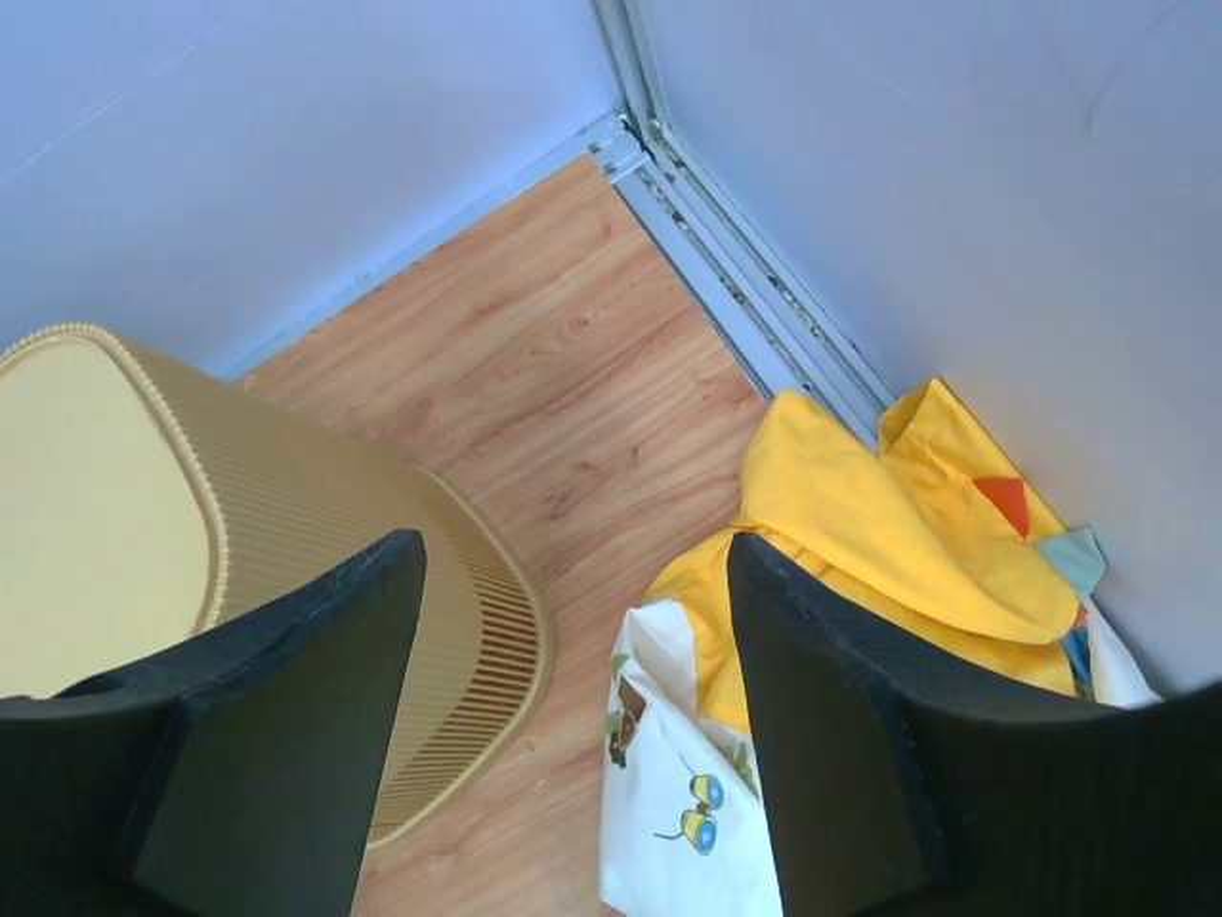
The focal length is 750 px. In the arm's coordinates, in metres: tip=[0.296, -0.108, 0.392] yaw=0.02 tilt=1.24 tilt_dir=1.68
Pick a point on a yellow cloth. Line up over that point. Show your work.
Yellow cloth: pixel (898, 526)
Going straight down, the gripper lands at: (744, 681)
Offset right in the image ≈ 0.102 m
Offset up in the image ≈ 0.081 m
Image right, in the arm's axes = (cos(yaw), sin(yaw)) = (cos(0.02), sin(0.02)) = (1.000, 0.020)
Image up, in the arm's axes = (-sin(yaw), cos(yaw)) = (-0.020, 1.000)
Move = offset right × image right + offset up × image up = 0.102 × (1.000, 0.020) + 0.081 × (-0.020, 1.000) = (0.100, 0.083) m
Goal = tip + move = (0.296, -0.108) + (0.100, 0.083) = (0.396, -0.025) m
Length of the move = √(0.100² + 0.083²) = 0.130 m
Lined up before moving (within 0.02 m)? 0.130 ≥ 0.02, so no
